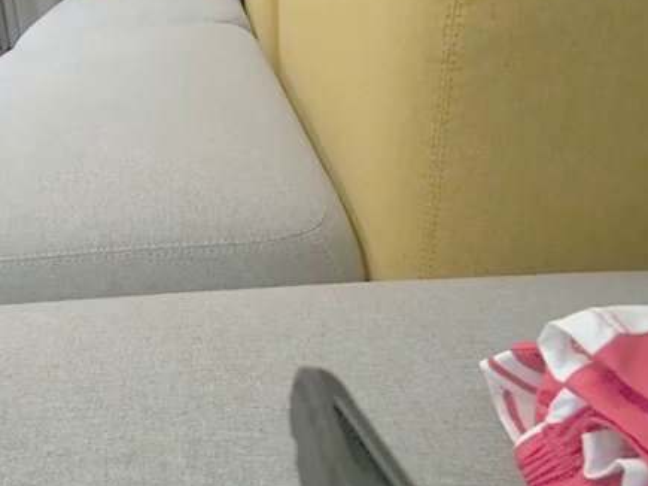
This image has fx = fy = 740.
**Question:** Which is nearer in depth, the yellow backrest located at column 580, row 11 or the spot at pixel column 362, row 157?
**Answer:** yellow backrest located at column 580, row 11

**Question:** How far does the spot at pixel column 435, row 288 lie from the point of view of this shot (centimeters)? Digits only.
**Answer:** 49.1

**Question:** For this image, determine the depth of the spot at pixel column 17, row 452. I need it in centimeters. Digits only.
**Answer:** 30.6

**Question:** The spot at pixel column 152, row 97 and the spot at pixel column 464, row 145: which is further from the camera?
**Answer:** spot at pixel column 152, row 97

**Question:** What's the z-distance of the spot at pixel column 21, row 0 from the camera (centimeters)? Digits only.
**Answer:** 352.4

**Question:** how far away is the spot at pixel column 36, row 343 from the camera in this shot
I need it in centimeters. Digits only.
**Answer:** 40.2

